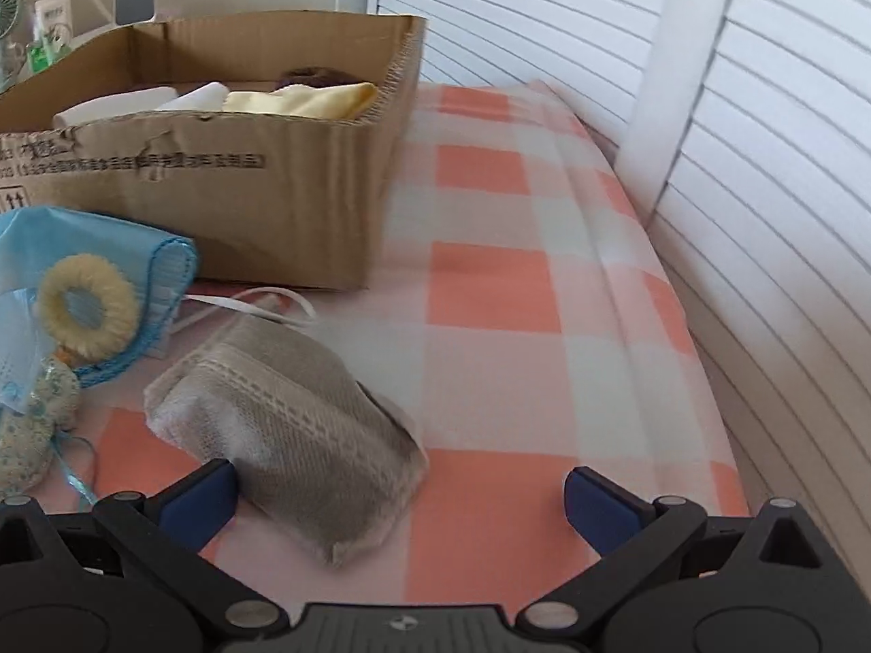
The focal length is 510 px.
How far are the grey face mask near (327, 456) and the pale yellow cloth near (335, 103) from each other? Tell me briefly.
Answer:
I'd say 22.0 centimetres.
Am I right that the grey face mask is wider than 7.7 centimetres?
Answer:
no
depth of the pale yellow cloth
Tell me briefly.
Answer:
Its depth is about 27.2 centimetres.
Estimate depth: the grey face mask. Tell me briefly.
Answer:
Somewhere near 13.8 centimetres.
